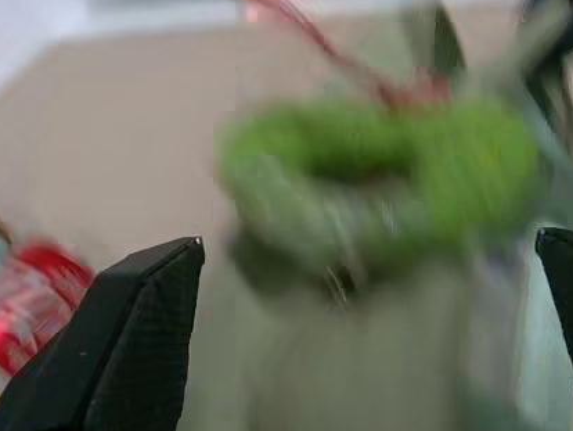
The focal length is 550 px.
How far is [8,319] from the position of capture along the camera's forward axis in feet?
1.045

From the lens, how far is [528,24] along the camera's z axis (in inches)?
9.45

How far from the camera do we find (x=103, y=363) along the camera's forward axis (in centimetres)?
6.5

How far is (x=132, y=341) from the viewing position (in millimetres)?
71

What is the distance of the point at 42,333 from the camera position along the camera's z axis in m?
0.324

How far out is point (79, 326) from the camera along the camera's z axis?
71 millimetres

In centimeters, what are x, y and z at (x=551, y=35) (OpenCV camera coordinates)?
(11.6, -7.9, 23.1)

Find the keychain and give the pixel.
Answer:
(379, 172)

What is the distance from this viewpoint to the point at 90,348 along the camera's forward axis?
2.64 inches

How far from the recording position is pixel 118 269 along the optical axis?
8.4cm

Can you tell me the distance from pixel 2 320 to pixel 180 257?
26.8cm

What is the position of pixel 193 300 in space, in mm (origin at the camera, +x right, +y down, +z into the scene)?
(-17, 15, 100)
